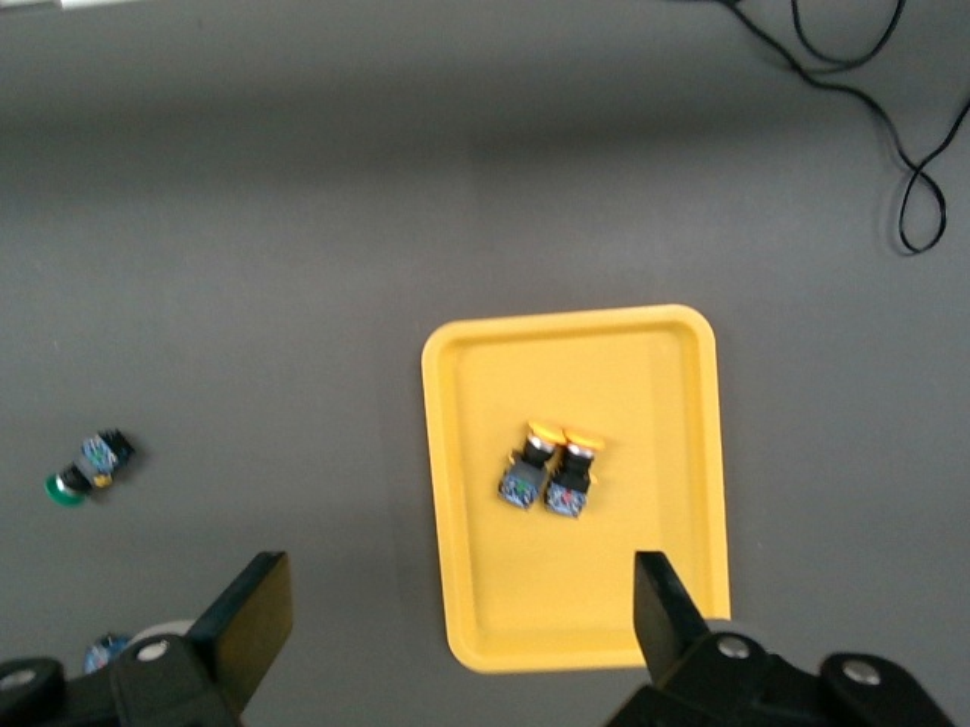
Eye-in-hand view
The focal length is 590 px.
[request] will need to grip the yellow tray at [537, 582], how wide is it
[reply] about 263 millimeters
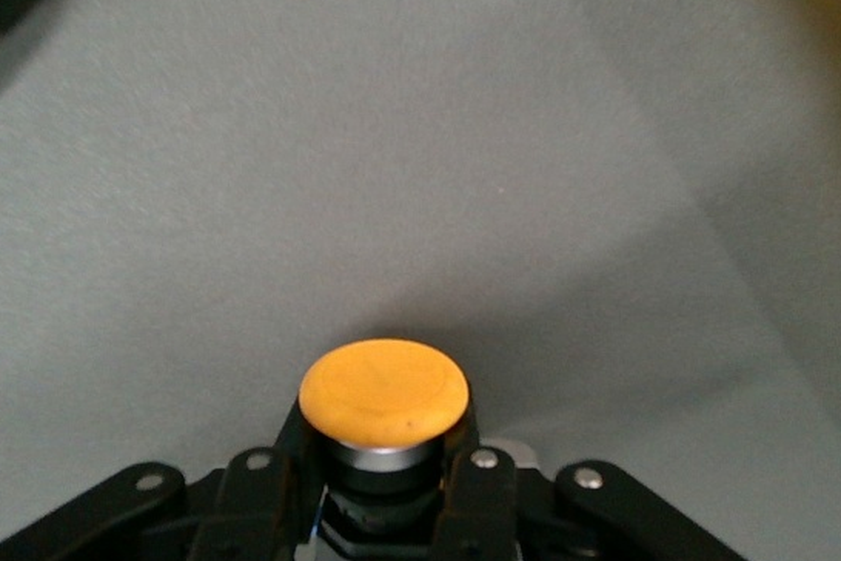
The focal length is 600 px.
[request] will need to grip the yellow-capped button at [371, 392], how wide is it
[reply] about 38 millimeters
